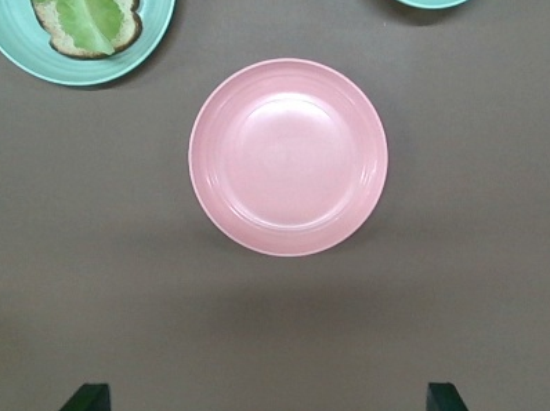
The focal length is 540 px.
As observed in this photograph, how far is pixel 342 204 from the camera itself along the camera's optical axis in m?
0.551

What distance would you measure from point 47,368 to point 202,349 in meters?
0.176

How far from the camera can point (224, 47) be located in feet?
1.793

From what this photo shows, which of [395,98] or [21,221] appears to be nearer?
[395,98]

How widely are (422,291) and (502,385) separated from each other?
142 mm

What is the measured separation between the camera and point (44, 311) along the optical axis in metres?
0.601

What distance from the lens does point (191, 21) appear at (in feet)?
1.785

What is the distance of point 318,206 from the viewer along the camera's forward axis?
21.96 inches

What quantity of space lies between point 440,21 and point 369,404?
0.419 meters

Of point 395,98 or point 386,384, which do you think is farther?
point 386,384

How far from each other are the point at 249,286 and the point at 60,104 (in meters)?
0.275

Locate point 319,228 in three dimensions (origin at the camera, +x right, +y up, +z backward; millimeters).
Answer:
(47, -23, -554)

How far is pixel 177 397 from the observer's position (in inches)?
23.92

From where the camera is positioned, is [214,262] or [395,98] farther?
[214,262]

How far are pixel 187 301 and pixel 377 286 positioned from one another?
0.207 m

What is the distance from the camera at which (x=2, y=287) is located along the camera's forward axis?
1.968ft

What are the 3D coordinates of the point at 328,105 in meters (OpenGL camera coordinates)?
(0.055, 0.102, -0.541)

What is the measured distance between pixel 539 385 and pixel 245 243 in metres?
0.362

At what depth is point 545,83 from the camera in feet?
1.737

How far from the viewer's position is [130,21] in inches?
20.85

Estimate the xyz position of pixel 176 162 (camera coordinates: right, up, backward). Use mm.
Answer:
(-103, 46, -568)
